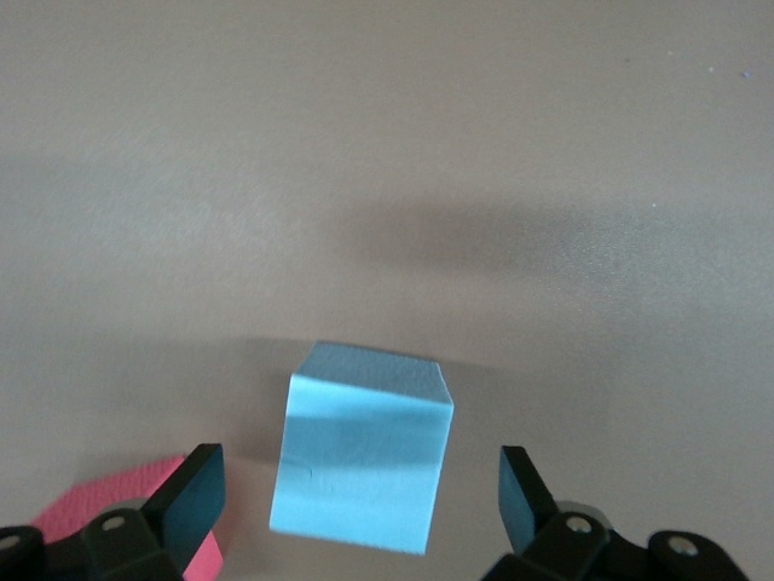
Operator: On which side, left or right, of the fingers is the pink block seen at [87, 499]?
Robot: It's left for the pink block seen at [87, 499].
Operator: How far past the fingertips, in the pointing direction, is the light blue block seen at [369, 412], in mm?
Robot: 7 mm in the pointing direction.
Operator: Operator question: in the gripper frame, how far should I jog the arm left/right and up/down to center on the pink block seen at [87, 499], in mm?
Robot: You'd move 132 mm left and 38 mm down.
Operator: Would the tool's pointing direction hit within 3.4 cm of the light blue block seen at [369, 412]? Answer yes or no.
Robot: yes
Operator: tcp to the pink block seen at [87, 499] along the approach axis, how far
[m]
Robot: About 0.050 m.
